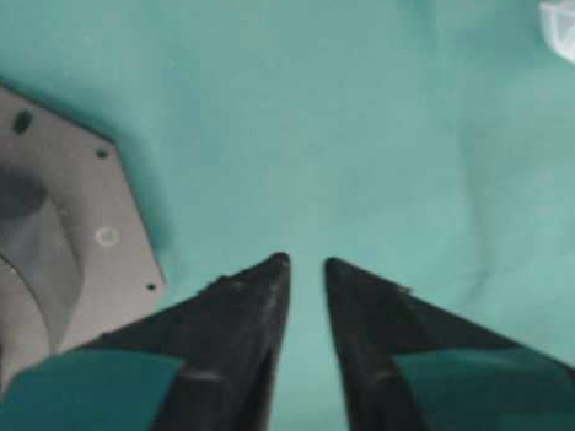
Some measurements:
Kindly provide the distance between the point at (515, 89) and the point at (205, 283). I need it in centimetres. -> 20.5
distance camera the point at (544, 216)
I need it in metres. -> 0.461
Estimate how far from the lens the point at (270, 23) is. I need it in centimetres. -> 39.9
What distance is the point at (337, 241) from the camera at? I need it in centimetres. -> 45.1
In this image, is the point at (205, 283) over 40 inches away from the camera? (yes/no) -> no
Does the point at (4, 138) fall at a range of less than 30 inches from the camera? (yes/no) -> yes
